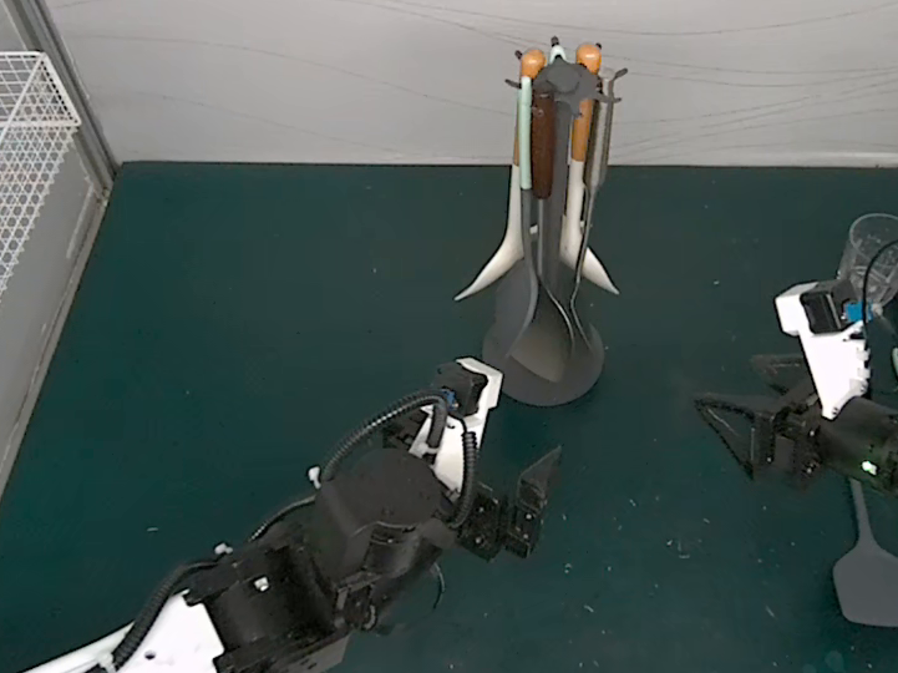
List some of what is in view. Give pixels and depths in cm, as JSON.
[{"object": "grey spatula mint handle", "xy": [876, 588], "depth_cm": 85.2}, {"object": "steel turner wood handle", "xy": [553, 85], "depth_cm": 73.7}]
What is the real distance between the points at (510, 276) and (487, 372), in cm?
31.6
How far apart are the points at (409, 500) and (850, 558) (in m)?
0.542
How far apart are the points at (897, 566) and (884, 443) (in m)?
0.337
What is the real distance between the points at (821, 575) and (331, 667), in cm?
52.1
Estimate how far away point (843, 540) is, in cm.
90.9
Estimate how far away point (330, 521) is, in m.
0.537
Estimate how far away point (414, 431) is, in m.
0.692
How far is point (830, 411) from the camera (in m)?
0.641
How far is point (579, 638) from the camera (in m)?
0.851
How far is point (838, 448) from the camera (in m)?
0.639
